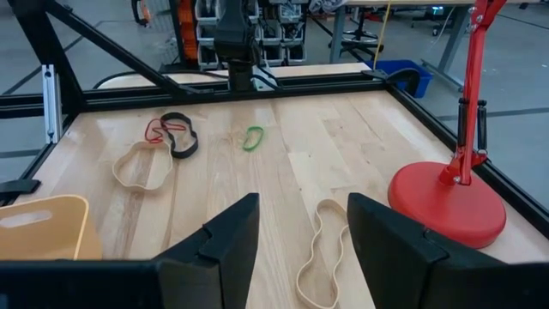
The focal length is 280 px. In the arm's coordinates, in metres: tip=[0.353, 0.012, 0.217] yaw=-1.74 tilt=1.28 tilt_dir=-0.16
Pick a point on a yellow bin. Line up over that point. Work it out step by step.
Yellow bin: pixel (48, 232)
Going straight down, the gripper lands: below the picture
Error right in the picture ≈ -0.278 m
Error up in the picture ≈ 0.123 m
Picture right, in the arm's axes = (cos(yaw), sin(yaw)) = (cos(-1.74), sin(-1.74)) = (-0.168, -0.986)
Picture up, in the arm's axes = (-sin(yaw), cos(yaw)) = (0.986, -0.168)
Move = error right · picture right + error up · picture up = -0.278 · (-0.168, -0.986) + 0.123 · (0.986, -0.168) = (0.168, 0.253) m
Target = tip + move = (0.353, 0.012) + (0.168, 0.253) = (0.521, 0.265) m
Length of the move = √(0.168² + 0.253²) = 0.304 m
Lined up before the move (within 0.02 m)? 0.304 ≥ 0.02, so no
